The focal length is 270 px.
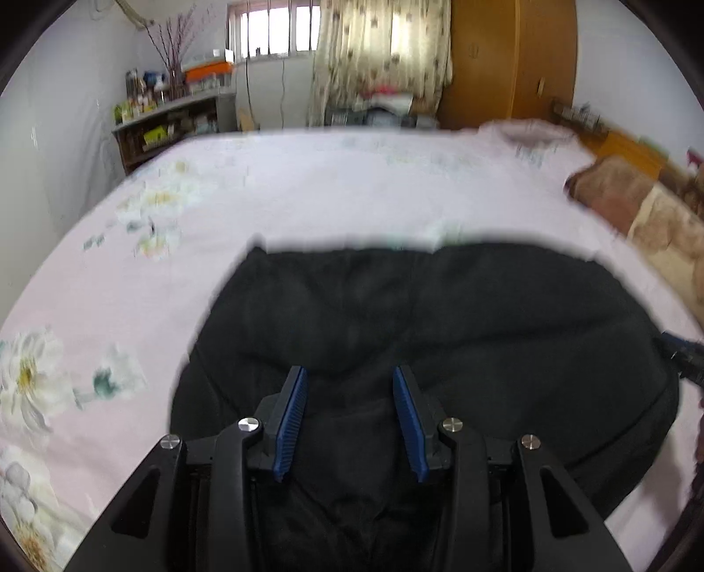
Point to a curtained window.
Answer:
(379, 57)

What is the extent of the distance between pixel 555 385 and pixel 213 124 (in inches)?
65.77

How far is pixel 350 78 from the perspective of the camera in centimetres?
130.8

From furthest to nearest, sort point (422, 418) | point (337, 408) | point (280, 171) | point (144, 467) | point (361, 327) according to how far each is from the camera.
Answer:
point (280, 171), point (361, 327), point (337, 408), point (422, 418), point (144, 467)

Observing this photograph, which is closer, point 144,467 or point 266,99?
point 144,467

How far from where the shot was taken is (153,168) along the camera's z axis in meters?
0.52

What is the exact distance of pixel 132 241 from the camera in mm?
303

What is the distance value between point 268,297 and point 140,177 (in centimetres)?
63.2

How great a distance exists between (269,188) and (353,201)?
16.0 cm

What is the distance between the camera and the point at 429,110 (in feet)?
4.58

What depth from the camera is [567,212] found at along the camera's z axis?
1.719 feet

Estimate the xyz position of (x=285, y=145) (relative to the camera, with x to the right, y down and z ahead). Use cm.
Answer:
(-18.7, -47.5, 70.5)

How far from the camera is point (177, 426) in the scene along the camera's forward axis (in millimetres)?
123

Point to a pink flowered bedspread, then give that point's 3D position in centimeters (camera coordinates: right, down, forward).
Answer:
(308, 194), at (-6.8, -18.9, 44.1)

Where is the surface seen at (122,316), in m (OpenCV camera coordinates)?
(-0.245, 0.015, 0.219)

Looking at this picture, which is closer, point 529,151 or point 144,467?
point 144,467

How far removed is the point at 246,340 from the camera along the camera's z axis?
0.15m

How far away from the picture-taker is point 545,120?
94.4 cm

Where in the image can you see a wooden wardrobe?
(511,62)

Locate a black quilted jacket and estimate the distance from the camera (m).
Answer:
(440, 335), 0.158 m

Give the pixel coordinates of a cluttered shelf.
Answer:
[176,123]

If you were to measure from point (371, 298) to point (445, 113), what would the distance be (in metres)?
1.97
